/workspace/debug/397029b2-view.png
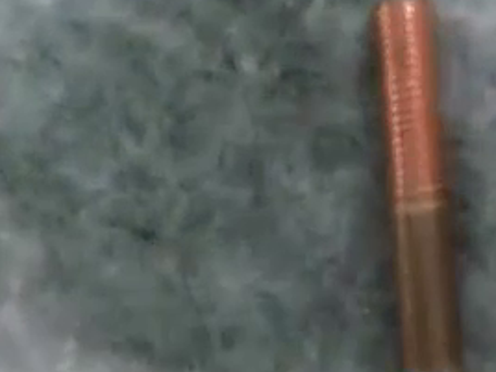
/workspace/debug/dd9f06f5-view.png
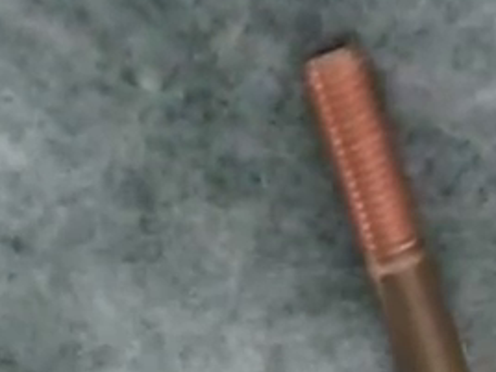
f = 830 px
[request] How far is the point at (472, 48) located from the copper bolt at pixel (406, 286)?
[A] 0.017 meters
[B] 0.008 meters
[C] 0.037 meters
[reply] C
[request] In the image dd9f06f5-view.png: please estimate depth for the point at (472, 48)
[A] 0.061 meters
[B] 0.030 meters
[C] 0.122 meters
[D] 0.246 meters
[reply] C
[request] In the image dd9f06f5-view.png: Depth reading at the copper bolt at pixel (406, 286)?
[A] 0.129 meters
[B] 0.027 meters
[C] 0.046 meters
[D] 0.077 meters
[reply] A
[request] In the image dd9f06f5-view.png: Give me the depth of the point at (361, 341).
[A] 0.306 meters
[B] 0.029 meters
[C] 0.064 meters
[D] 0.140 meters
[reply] D
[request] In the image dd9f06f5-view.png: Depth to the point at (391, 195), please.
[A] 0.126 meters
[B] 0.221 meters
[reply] A
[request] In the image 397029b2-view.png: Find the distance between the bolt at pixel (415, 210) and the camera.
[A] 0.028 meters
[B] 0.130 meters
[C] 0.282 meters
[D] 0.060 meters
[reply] B
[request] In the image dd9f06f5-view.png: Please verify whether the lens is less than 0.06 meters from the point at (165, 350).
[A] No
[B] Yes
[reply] A
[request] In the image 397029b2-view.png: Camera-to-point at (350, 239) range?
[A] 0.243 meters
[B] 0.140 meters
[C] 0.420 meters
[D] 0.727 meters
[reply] B
